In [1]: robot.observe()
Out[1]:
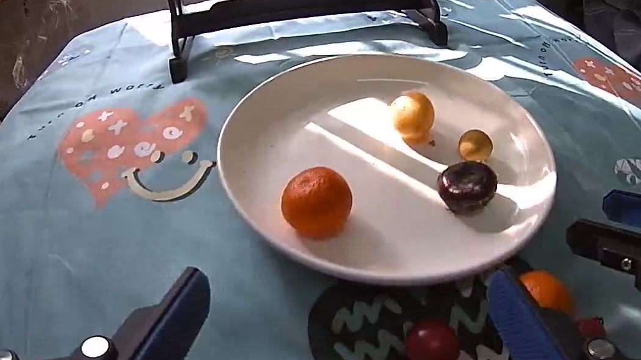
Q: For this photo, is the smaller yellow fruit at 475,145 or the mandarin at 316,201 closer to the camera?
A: the mandarin
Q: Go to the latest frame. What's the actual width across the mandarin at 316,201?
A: 4.4 centimetres
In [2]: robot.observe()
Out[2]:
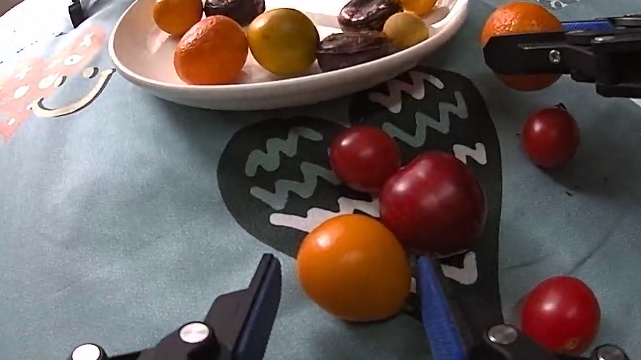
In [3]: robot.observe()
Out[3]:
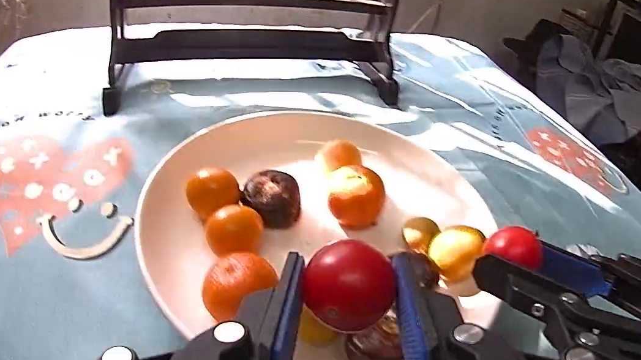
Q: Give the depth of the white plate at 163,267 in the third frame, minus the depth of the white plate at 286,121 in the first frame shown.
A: -12.9 centimetres
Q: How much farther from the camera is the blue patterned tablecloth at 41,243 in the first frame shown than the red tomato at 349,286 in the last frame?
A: 11.3 centimetres
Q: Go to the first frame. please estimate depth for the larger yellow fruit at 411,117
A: 29.0 centimetres
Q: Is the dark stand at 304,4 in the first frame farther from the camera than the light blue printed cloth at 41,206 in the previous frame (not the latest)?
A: yes
